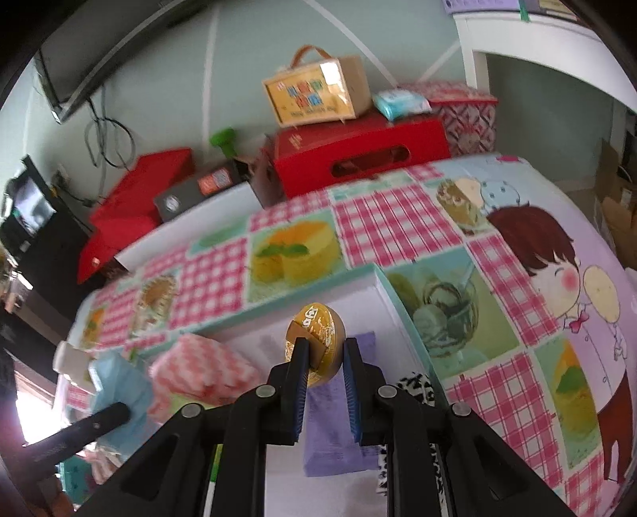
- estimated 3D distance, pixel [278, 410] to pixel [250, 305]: 19.1 centimeters
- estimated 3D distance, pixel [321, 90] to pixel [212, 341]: 47.3 centimeters
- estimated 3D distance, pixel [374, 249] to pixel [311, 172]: 22.9 centimeters
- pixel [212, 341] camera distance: 19.5 centimeters
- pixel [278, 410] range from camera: 7.2 centimeters
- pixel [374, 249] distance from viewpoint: 24.8 centimeters
